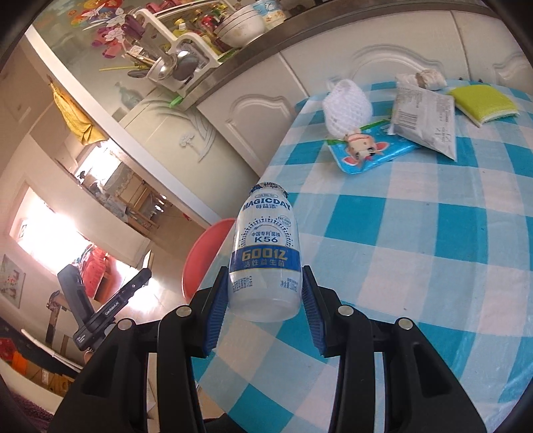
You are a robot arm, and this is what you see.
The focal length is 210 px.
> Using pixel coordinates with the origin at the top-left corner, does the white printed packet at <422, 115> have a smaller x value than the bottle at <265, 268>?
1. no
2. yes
1.
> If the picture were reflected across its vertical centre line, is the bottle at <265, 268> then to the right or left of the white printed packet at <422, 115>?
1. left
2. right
2.
